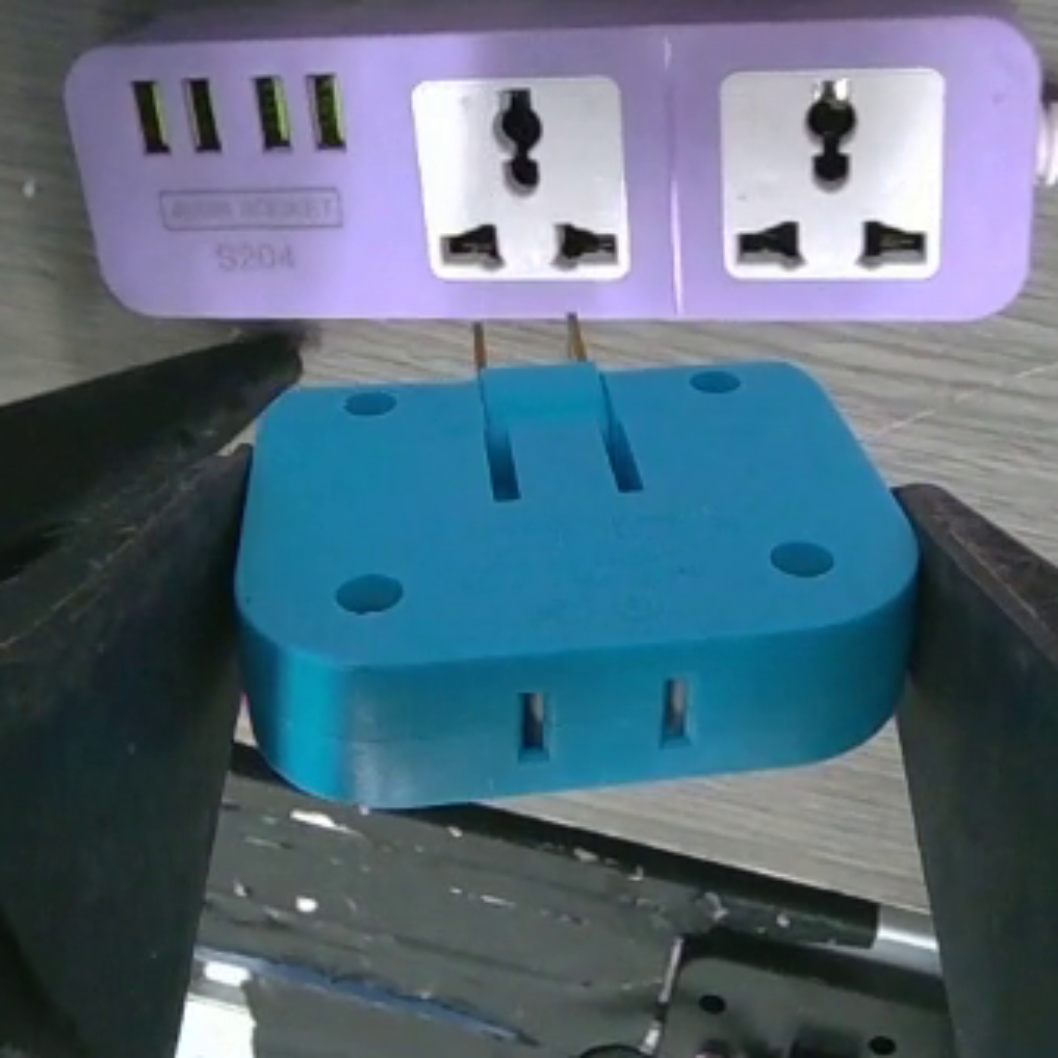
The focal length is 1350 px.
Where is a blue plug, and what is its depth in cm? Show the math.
Location: (578, 560)
Edges: (241, 610), (911, 538)
Span in the image = √((911 - 241)² + (610 - 538)²) = 674 px
Physical span ≈ 6.2 cm
Distance from the camera = focal length · physical span / span in the image = 1350 · 6.2 / 674 = 12.4 cm
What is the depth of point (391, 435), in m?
0.143
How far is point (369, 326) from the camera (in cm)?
26.9
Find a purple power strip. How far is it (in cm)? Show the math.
Location: (238, 110)
Edges: (76, 151), (1034, 151)
Span in the image = 1034 - 76 = 958 px
Physical span ≈ 15.8 cm
Distance from the camera = focal length · physical span / span in the image = 1350 · 15.8 / 958 = 22.3 cm
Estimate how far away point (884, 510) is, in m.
0.133
